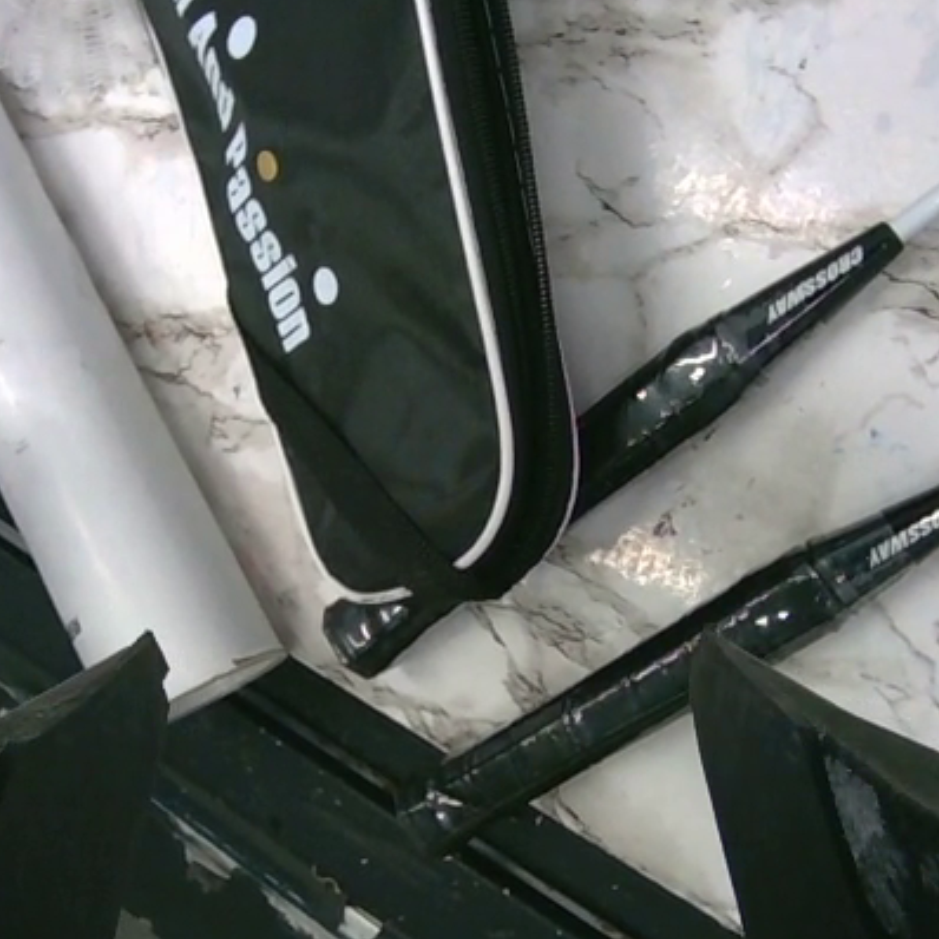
Q1. The white tube near <130, 550>: nearer than 10 centimetres to the end effector's fingertips? Answer yes or no.
A1. No

Q2. I'm aiming for the small white shuttlecock: left or right from here?
A2. Left

Q3. Along the line the hand is pointing, how far ahead of the fingertips does the small white shuttlecock lie?
A3. Approx. 31.6 centimetres

